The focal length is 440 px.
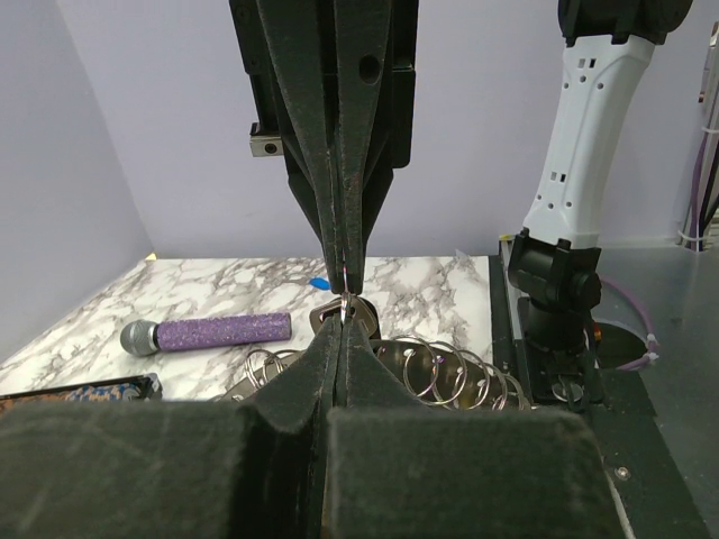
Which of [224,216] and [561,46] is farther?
[224,216]

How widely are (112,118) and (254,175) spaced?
0.299m

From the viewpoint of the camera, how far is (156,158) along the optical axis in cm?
87.1

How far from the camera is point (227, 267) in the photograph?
0.855 m

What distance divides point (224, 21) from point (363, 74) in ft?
2.286

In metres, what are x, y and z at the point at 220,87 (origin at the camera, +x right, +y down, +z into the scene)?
(-0.251, -0.333, 0.775)

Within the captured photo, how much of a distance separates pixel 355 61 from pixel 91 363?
0.643m

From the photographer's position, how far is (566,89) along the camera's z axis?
1.357 feet

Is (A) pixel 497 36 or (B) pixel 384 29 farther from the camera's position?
(A) pixel 497 36

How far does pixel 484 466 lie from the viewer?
0.103ft

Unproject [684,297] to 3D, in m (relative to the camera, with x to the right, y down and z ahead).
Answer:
(0.438, 0.030, 0.591)

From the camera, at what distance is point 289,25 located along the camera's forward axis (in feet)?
0.496

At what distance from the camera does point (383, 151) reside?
0.201m

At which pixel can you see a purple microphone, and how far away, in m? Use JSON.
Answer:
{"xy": [209, 332], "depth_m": 0.605}

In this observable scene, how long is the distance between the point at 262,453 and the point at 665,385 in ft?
1.781

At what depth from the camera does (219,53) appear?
0.747m

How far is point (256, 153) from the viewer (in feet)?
0.713

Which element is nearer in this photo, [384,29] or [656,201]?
[384,29]
